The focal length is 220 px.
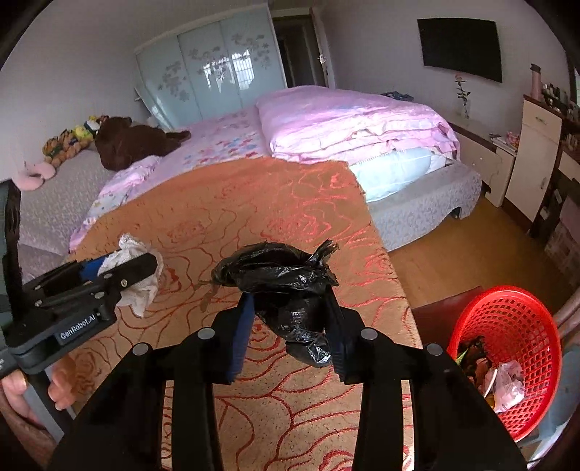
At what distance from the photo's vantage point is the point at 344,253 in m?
0.225

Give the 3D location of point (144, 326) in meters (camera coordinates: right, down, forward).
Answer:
(-0.155, 0.095, 0.192)

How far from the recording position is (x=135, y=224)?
1.163 feet

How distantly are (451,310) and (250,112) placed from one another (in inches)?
79.66

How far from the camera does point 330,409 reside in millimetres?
121

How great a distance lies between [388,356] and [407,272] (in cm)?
93.0

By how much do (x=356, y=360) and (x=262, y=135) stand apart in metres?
1.161

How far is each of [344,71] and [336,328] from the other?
13.781 feet

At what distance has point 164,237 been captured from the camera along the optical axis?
30.3cm

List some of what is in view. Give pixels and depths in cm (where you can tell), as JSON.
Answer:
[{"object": "red mesh trash basket", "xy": [515, 336]}, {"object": "cloth", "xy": [140, 289], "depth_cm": 14.3}, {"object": "crumpled black plastic bag", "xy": [283, 282], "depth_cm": 10.3}, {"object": "wooden floor", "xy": [464, 250], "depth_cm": 83.8}]

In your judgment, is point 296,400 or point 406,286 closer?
point 296,400

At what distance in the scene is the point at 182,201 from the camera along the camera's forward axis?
377mm

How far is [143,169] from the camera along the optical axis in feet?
3.499

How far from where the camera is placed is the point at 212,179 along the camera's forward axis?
0.444 m

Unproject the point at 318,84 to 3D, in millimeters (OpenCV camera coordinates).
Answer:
(524, -2695, 3204)

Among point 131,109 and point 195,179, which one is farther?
point 131,109

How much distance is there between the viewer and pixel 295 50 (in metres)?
2.726

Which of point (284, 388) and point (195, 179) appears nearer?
point (284, 388)
